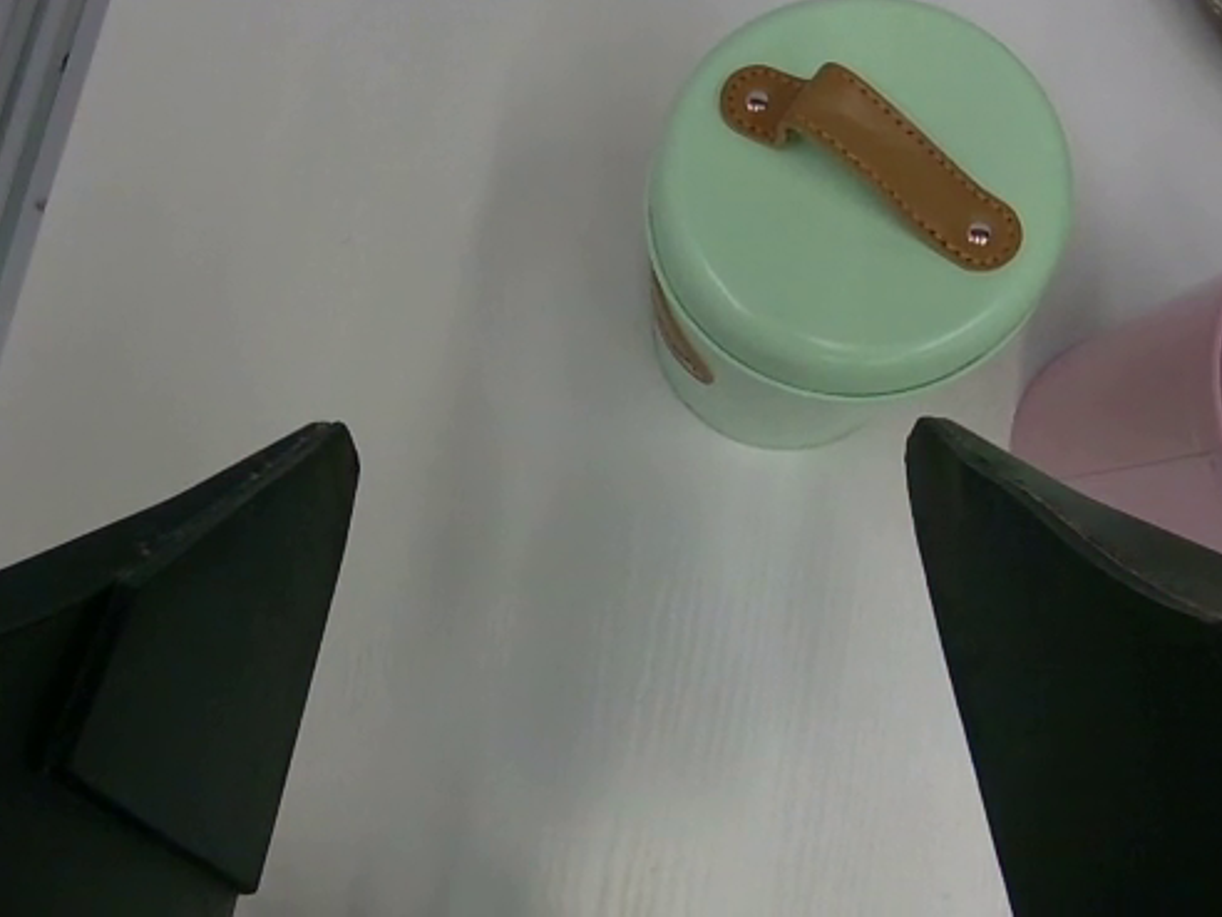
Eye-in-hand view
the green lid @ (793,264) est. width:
0.10 metres
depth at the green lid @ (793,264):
0.24 metres
